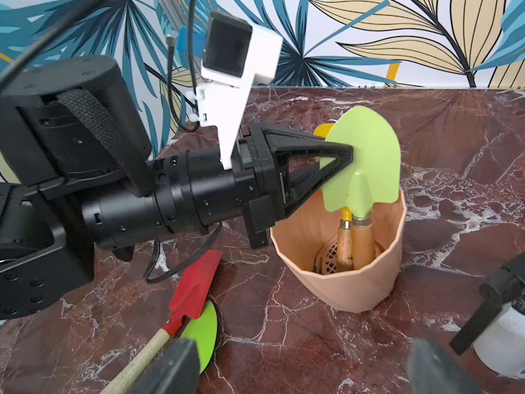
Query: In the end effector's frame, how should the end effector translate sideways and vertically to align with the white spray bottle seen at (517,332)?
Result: 15.5 centimeters to the right, then 10.0 centimeters down
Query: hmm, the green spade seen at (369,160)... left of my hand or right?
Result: right
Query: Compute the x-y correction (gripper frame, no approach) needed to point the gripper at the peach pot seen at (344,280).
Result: 3.5 centimeters to the right, then 10.1 centimeters down
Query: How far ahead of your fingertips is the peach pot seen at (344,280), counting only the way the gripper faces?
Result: 13.7 centimeters
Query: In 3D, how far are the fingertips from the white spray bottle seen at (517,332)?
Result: 20.5 centimeters
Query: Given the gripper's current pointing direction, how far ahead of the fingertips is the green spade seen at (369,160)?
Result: 21.9 centimeters
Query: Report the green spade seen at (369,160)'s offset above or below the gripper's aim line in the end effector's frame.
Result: 2.9 centimeters down
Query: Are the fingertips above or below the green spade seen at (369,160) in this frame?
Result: below
